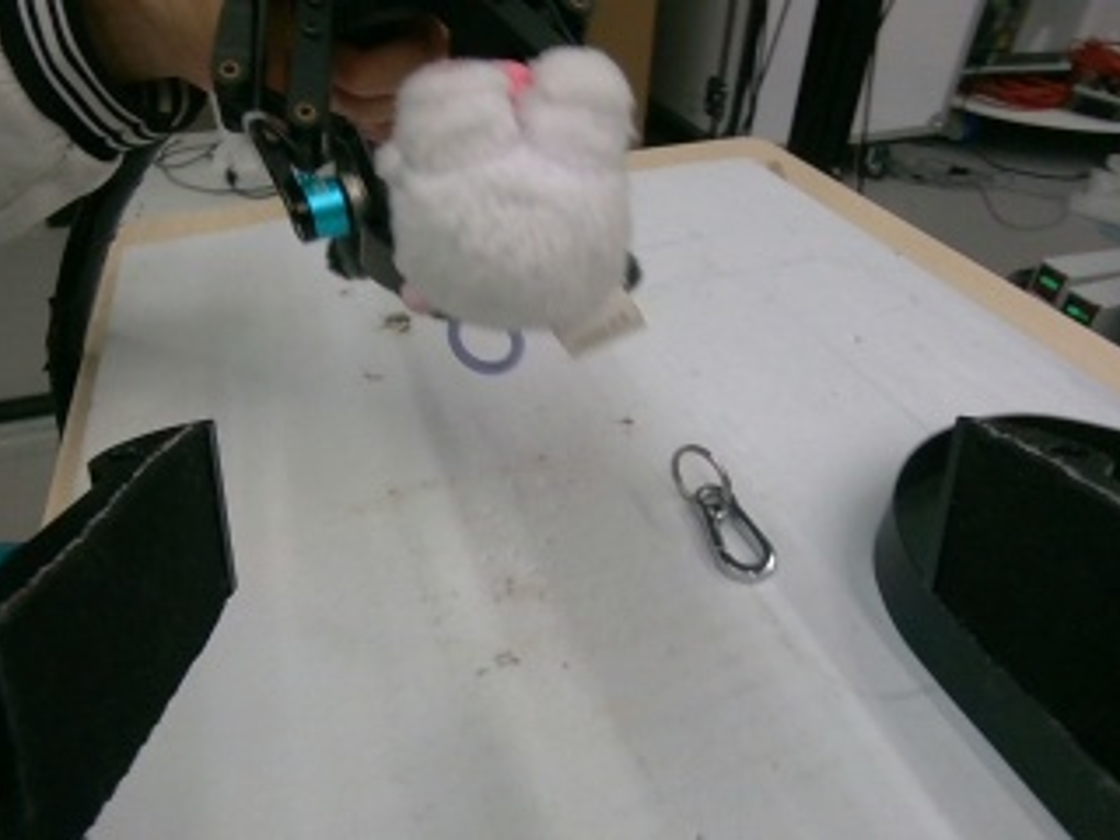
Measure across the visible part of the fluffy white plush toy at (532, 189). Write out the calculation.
Real span ~ 4.4 cm
Edge pixels: (389, 186), (623, 192)
Apparent span = sqrt((623 - 389)**2 + (192 - 186)**2) = 234 px
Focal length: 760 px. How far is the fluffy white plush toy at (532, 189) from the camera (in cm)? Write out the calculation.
Depth = focal length * real span / apparent span = 760 * 4.4 / 234 = 14.3 cm
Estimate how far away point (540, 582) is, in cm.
29.9
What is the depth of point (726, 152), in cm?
72.3
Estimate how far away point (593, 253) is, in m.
0.141
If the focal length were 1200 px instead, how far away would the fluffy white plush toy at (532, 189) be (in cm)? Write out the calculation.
Depth = focal length * real span / apparent span = 1200 * 4.4 / 234 = 22.6 cm
